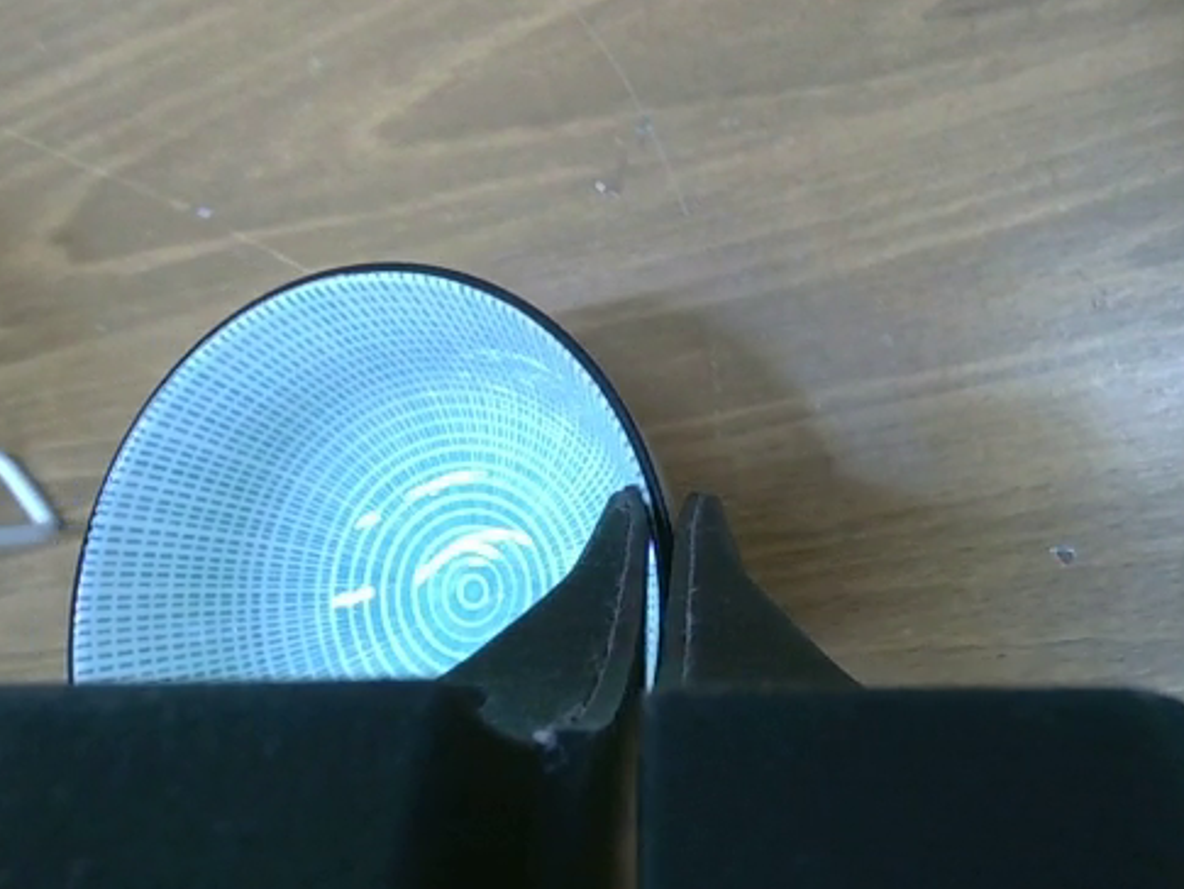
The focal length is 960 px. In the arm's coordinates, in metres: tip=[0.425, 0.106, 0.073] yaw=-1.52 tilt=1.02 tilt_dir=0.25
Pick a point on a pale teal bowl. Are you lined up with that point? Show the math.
Pale teal bowl: pixel (364, 511)
Spot straight below the gripper: (762, 516)
Gap right in the image ≈ -0.071 m
Gap up in the image ≈ 0.003 m
Image right, in the arm's axes = (cos(yaw), sin(yaw)) = (cos(-1.52), sin(-1.52)) = (0.051, -0.999)
Image up, in the arm's axes = (-sin(yaw), cos(yaw)) = (0.999, 0.051)
Move = gap right * image right + gap up * image up = -0.071 * (0.051, -0.999) + 0.003 * (0.999, 0.051) = (-0.001, 0.071) m
Target = tip + move = (0.425, 0.106) + (-0.001, 0.071) = (0.424, 0.177) m
Length of the move = sqrt((-0.001)^2 + 0.071^2) = 0.071 m
Lined up (within 0.02 m)? 0.071 >= 0.02, so no
